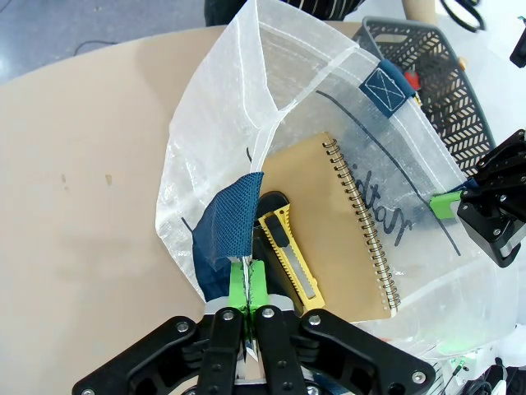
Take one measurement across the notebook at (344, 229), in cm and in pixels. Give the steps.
Physical size ≈ 6.2 cm
Edge pixels: (301, 250), (371, 217)
Size in the image = √((371 − 301)² + (250 − 217)²) = 77 px
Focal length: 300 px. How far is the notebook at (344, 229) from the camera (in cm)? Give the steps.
Distance = focal length × physical size / size in the image = 300 × 6.2 / 77 = 24.2 cm
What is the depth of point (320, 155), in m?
0.20
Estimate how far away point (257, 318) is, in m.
0.11
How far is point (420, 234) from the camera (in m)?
0.20
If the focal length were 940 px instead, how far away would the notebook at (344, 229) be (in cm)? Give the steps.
Distance = focal length × physical size / size in the image = 940 × 6.2 / 77 = 75.7 cm
